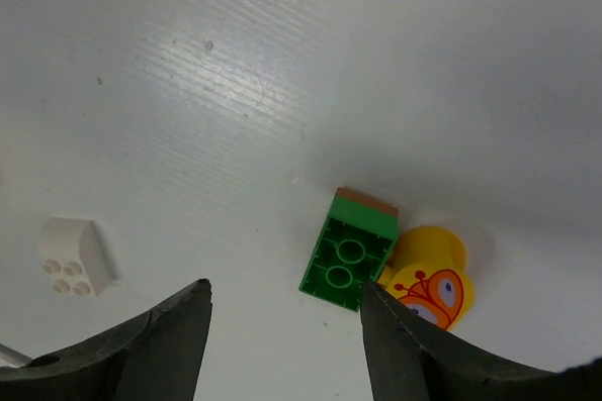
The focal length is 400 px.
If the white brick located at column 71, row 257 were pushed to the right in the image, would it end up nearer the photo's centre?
yes
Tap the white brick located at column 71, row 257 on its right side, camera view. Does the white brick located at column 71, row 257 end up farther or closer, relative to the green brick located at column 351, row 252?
farther
